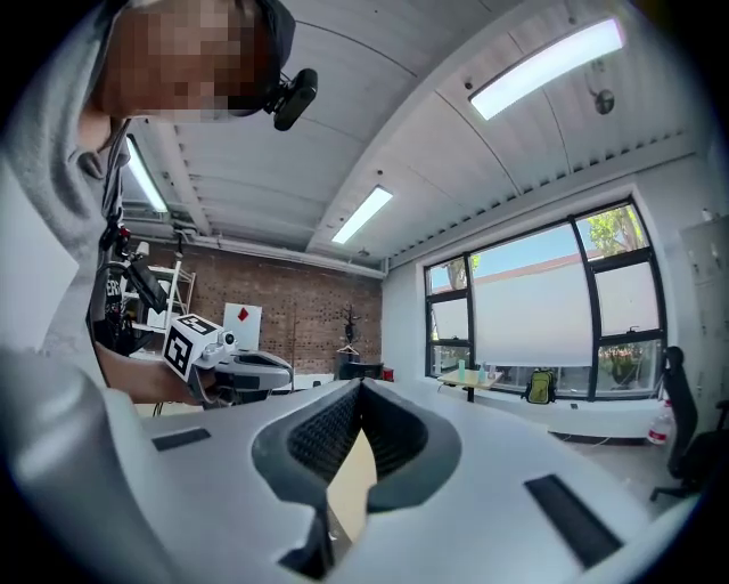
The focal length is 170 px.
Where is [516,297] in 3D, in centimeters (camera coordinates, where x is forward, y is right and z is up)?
(202.0, 223.8, 0.1)

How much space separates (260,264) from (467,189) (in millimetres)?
3615

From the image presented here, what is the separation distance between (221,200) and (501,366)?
4.869 m

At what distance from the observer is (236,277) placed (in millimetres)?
2781

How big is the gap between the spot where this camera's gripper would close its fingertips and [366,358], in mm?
4038

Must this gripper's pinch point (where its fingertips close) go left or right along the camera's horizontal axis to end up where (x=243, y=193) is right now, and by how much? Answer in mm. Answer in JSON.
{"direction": "left", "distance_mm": 1638}

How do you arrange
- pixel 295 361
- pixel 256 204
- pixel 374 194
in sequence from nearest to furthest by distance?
1. pixel 374 194
2. pixel 256 204
3. pixel 295 361

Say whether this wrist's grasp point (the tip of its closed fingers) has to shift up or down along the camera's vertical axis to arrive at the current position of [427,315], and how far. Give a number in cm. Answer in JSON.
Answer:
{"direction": "down", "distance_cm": 32.0}

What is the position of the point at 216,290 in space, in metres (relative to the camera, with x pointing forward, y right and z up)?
(2.574, -2.648, 0.126)

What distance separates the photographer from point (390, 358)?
3844mm

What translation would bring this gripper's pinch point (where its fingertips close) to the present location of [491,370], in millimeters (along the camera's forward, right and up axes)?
(1510, 1478, -782)

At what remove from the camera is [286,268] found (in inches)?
129.14

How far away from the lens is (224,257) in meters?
2.708

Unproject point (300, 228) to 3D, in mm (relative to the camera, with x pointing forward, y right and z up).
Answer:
(2861, -1125, 1226)

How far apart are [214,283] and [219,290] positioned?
15.9 cm

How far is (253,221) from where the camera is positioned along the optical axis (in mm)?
2562

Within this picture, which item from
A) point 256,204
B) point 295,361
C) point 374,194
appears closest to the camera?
point 374,194

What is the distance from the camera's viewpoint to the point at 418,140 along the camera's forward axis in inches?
48.80

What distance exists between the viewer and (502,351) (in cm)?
209.8

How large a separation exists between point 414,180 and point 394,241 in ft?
4.946

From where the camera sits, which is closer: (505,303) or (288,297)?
(505,303)

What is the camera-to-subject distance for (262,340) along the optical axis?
2.871 m

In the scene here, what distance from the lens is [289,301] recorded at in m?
3.232

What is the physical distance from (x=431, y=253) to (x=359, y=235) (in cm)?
139.9

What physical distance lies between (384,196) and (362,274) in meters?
2.340

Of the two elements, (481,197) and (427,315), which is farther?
(427,315)

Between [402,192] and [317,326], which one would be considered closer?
[402,192]
